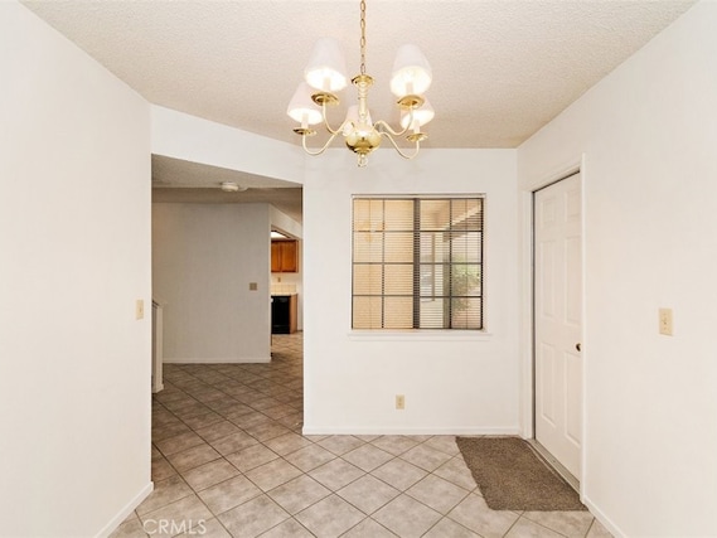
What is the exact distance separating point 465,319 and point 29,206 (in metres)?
3.00

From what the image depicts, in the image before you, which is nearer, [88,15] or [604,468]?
[88,15]

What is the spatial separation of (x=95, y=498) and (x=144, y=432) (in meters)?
0.43

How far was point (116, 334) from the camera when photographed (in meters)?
2.03

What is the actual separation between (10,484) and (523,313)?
3.19m

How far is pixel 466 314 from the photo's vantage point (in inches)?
128

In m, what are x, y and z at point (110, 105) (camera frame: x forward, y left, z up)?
(1.98, 1.34, 0.89)

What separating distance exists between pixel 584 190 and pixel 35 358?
2.89 m

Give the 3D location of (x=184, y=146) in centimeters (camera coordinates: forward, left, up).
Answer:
(249, 119, 84)

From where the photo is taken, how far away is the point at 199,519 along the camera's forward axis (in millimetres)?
2035

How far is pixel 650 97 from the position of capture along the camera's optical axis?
1615mm

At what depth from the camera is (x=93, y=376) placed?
1874 millimetres

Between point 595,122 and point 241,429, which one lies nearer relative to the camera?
point 595,122

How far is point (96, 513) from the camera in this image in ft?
6.17

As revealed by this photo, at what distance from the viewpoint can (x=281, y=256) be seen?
8459 mm

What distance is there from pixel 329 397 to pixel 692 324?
2.50 m

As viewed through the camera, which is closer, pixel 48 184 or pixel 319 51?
pixel 319 51

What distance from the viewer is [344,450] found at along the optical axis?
282 cm

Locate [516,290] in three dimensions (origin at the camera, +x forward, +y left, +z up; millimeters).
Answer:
(3055, -1365, -185)

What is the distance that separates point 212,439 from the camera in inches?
119

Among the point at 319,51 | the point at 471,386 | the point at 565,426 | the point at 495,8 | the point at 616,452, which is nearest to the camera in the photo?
the point at 319,51

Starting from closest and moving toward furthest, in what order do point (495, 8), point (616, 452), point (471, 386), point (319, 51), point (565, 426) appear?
point (319, 51)
point (495, 8)
point (616, 452)
point (565, 426)
point (471, 386)

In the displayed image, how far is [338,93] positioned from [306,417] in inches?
100
